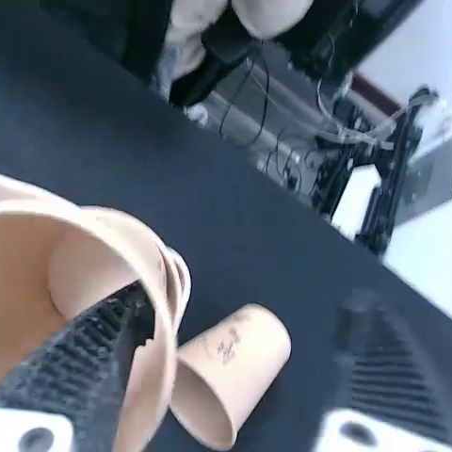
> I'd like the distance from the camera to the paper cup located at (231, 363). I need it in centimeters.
I'd say 29 centimeters.
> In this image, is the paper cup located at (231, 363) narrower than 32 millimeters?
no
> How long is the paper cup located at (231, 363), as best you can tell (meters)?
My estimate is 0.11 meters.
